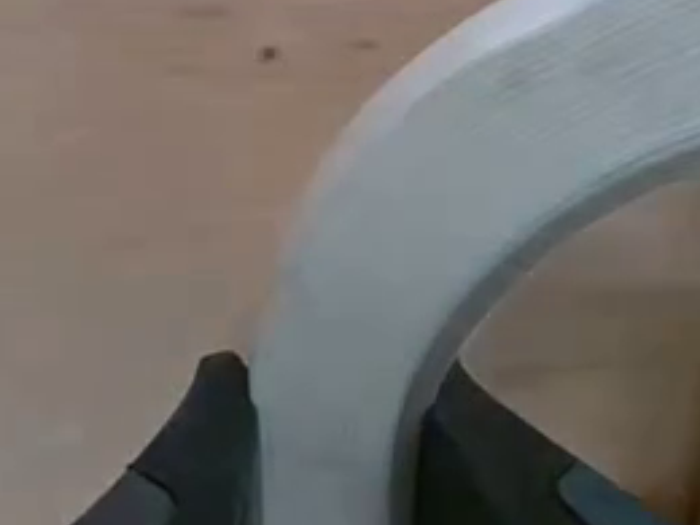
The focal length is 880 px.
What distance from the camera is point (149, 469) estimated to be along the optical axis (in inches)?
2.84

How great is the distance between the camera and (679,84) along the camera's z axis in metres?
0.078

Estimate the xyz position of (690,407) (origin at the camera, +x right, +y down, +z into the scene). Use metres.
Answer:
(0.053, 0.023, 0.145)

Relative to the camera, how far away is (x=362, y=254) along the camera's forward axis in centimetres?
8.4

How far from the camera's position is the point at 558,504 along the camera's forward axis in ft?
0.229

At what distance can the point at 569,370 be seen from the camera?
0.138 metres

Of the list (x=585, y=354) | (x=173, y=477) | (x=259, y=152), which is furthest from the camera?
(x=585, y=354)

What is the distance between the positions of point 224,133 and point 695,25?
6.0 cm

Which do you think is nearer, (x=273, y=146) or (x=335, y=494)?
(x=335, y=494)

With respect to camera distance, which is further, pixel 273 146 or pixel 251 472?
pixel 273 146

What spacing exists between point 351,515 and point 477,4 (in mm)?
67

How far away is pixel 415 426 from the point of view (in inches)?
3.41

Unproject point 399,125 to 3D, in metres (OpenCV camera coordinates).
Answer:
(0.004, -0.013, 0.081)

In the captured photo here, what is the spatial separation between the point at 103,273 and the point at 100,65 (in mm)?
28

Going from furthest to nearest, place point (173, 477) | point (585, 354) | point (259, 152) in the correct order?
point (585, 354) → point (259, 152) → point (173, 477)

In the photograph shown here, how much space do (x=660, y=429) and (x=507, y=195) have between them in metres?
0.080

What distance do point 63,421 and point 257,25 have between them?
6.3 cm

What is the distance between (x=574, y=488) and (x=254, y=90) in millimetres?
65

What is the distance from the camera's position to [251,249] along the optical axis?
0.397 feet

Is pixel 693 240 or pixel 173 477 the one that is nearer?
pixel 173 477

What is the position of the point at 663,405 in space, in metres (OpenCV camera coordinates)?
(0.049, 0.022, 0.144)

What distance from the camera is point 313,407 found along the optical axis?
0.287 ft

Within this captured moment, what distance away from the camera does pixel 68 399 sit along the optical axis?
123 millimetres
